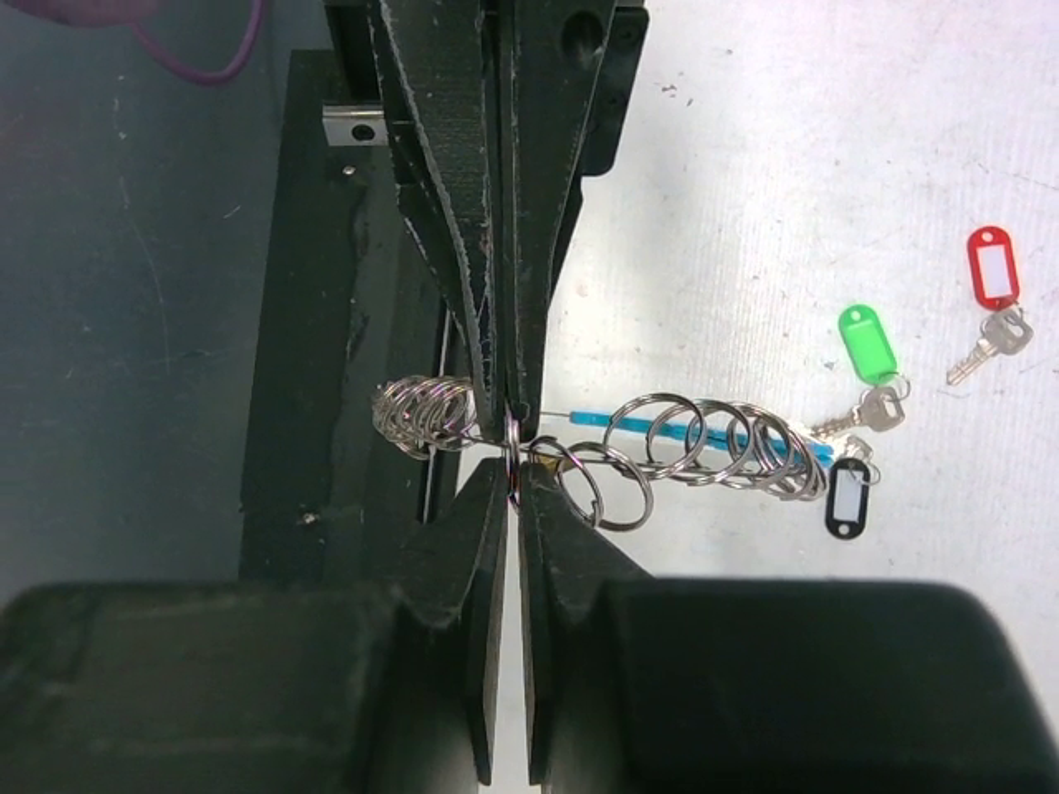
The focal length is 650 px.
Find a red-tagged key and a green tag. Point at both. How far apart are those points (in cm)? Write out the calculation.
Red-tagged key: pixel (990, 255), depth ≈ 37.3 cm
Green tag: pixel (862, 331), depth ≈ 38.4 cm
Difference in the image plane ≈ 8.2 cm
Depth difference = 38.4 - 37.3 = 1.1 cm
Total distance = sqrt(difference in the image plane^2 + depth difference^2) = sqrt(8.2^2 + 1.1^2) = 8.3 cm
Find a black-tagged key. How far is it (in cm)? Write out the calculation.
Position in the image: (848, 492)
Edge pixels: (843, 540), (851, 459)
Apparent span = sqrt((851 - 843)^2 + (540 - 459)^2) = 81 px
Actual span ≈ 4.8 cm
Distance = focal length * actual span / apparent span = 650 * 4.8 / 81 = 38.5 cm
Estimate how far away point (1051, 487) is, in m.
0.364
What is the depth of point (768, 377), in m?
0.396
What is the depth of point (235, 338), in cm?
46.7
